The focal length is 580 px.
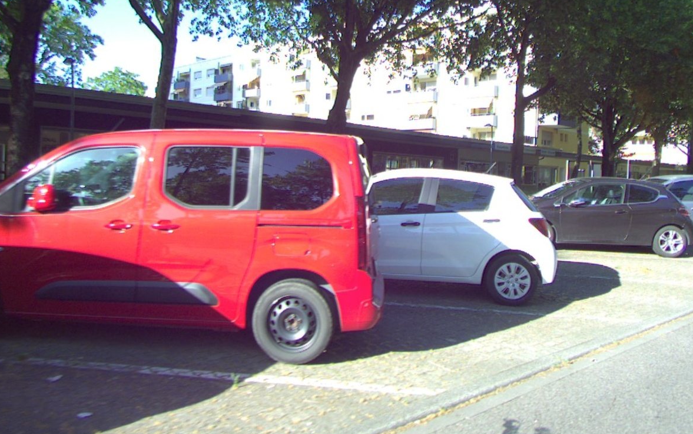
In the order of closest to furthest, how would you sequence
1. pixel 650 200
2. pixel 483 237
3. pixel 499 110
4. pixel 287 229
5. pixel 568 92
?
pixel 287 229 → pixel 483 237 → pixel 650 200 → pixel 568 92 → pixel 499 110

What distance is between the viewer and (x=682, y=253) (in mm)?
11954

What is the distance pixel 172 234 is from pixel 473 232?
3711 mm

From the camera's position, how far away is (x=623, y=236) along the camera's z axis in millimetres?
11703

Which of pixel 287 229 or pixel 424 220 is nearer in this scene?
pixel 287 229

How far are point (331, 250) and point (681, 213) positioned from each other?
380 inches

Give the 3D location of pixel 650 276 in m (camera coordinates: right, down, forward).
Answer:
(4.56, 0.85, 9.05)

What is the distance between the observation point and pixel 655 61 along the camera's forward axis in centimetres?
2143

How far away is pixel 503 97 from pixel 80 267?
182 ft

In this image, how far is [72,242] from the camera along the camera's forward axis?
4.65 meters

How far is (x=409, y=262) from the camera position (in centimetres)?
705

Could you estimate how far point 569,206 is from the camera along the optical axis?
1169 centimetres

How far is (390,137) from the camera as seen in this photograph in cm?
3446

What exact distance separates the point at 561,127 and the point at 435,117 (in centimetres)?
1231

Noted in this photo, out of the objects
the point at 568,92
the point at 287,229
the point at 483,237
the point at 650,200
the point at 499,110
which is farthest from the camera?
the point at 499,110

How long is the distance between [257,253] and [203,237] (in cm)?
44

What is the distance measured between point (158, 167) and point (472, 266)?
3949 mm

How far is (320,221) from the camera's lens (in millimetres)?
4546

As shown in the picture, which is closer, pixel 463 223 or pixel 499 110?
pixel 463 223

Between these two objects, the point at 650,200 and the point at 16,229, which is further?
the point at 650,200

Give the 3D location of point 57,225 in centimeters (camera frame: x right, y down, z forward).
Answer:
(-233, 7, 464)

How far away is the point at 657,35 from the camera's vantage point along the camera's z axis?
17.6 meters

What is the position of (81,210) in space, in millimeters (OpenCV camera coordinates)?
(-2144, -52, 4646)
